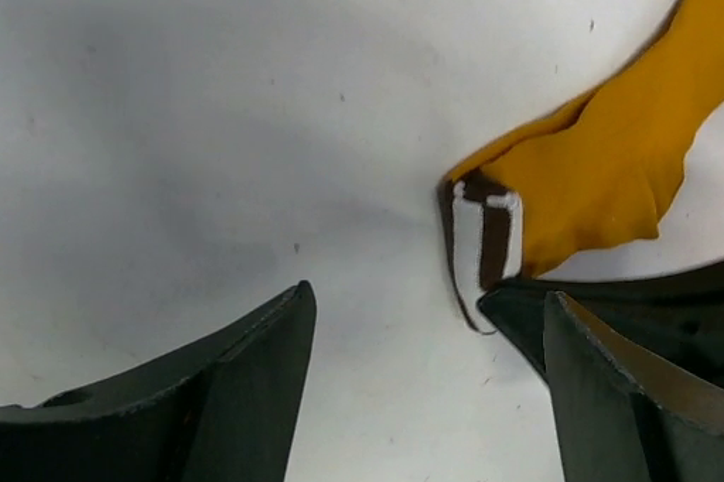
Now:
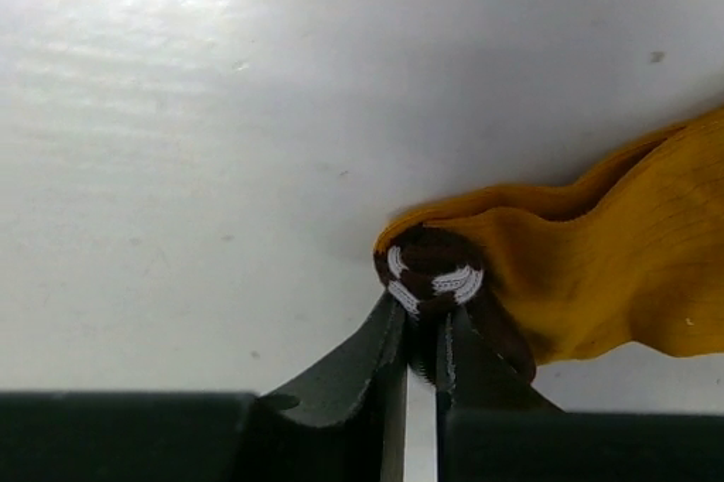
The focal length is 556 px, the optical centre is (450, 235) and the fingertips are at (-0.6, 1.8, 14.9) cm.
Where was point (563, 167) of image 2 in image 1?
[549, 109]
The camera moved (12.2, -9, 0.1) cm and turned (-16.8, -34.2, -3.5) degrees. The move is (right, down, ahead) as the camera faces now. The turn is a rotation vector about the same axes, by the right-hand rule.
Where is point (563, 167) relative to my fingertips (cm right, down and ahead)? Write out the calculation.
In image 1: (549, 109)
Lens distortion: small
Without the rotation = (549, 109) rotated by (16.8, 34.2, 3.5) degrees = (1076, -162)
Disparity in x = 1076 − 563 = 513 px
Pixels from centre = 1076 − 450 = 626 px
Depth = (focal length × move right − pixels from centre × move ahead) / disparity = (556 × 12.2 − 626 × 0.1) / 513 = (6783.2 − 62.6) / 513 = 6720.6 / 513 = 13.1 cm
Right of the camera = (x − centre x) × depth / focal length = (563 − 450) × 13.1 / 556 = 2.7 cm
Down from the camera = (y − centre y) × depth / focal length = (167 − 235) × 13.1 / 556 = -1.6 cm
Offset = (right, down, depth) − fingertips = (2.7, -1.6, 13.1) − (-0.6, 1.8, 14.9) = (3.3, -3.4, -1.8) cm
Would closing now pinch that exact spot? no
